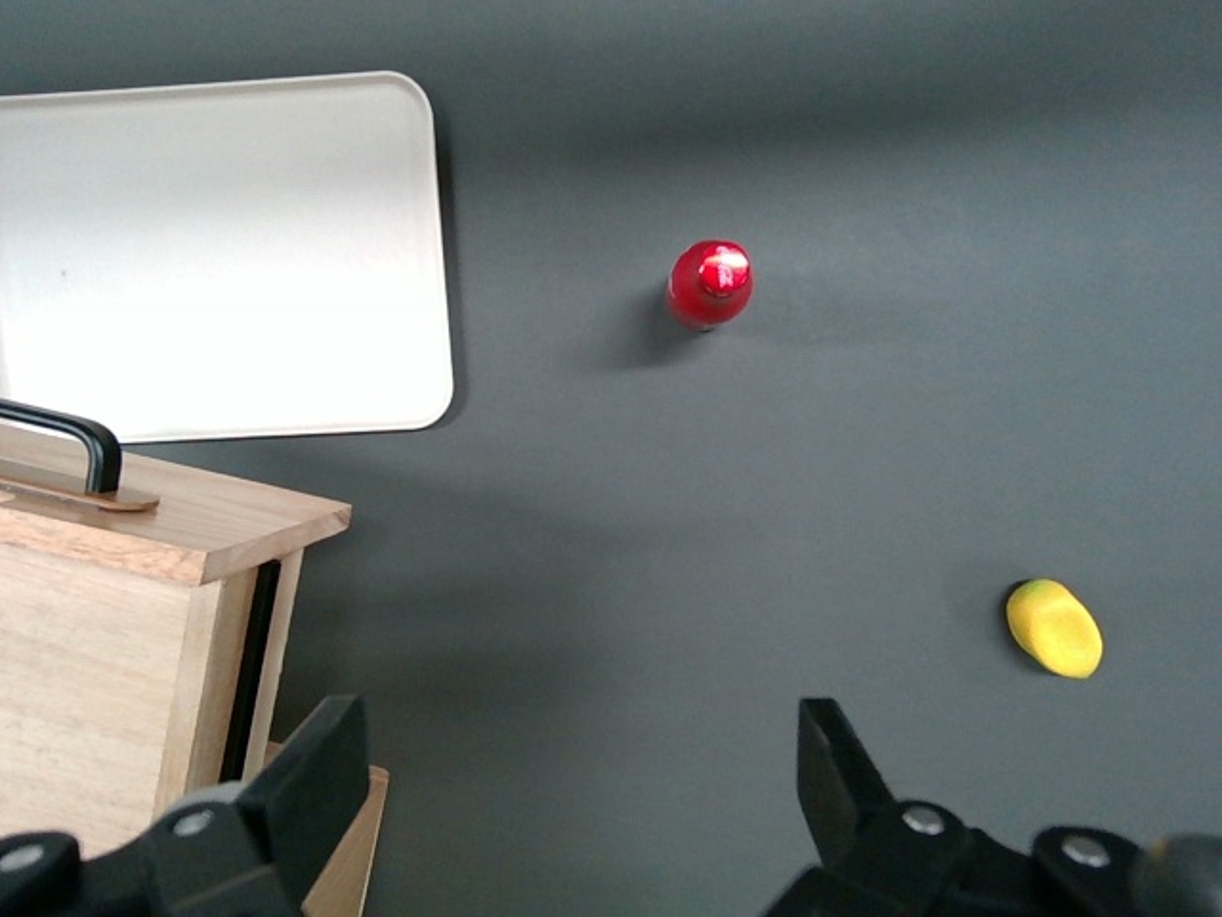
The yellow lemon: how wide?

5.2 centimeters

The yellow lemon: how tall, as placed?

4.1 centimeters

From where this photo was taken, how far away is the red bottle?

40.8 centimeters

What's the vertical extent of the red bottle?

17.0 centimeters

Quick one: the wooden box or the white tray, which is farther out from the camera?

The white tray

